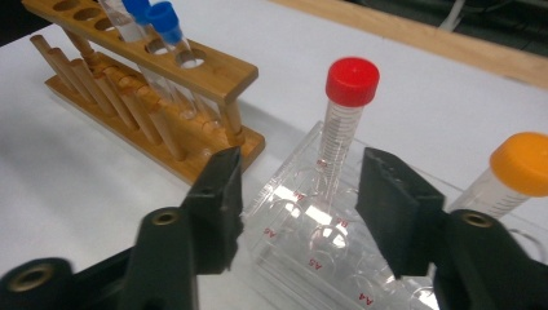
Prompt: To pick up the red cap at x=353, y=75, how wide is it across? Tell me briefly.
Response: Maybe 1.9 centimeters.

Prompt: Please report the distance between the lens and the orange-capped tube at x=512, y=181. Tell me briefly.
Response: Somewhere near 9.6 centimeters.

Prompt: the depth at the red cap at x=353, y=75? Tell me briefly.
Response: Looks like 11.2 centimeters.

